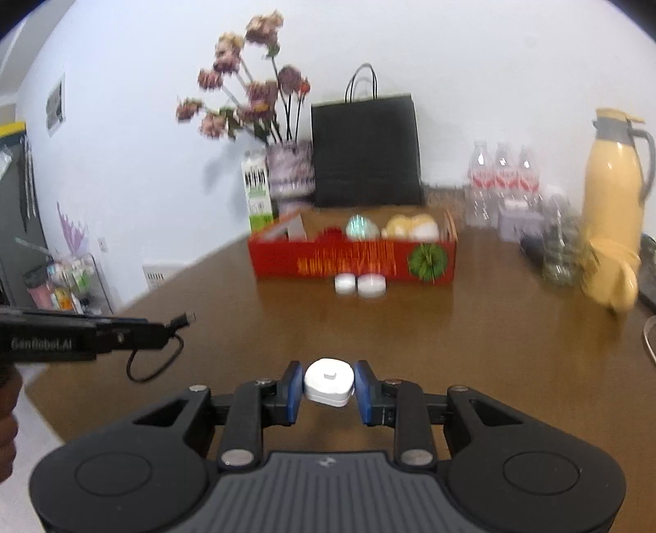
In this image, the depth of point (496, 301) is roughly 0.369 meters.
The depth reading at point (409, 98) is 0.549 meters.
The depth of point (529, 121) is 0.544 meters.
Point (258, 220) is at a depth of 0.843 meters.
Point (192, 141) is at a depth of 0.910 meters.
